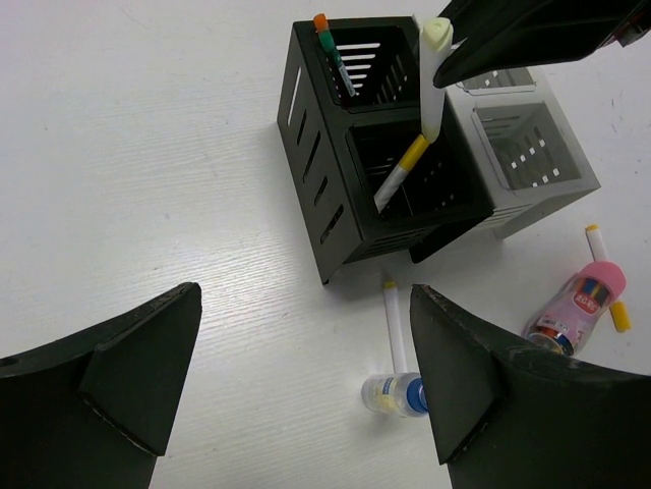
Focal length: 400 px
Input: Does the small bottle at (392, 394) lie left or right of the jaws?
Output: right
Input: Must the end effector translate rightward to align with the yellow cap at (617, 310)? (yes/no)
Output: yes
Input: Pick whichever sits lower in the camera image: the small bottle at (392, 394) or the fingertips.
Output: the small bottle at (392, 394)
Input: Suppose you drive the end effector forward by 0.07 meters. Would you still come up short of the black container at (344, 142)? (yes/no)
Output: yes
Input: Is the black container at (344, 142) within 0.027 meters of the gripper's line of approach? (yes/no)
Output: no
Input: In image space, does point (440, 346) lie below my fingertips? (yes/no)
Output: yes
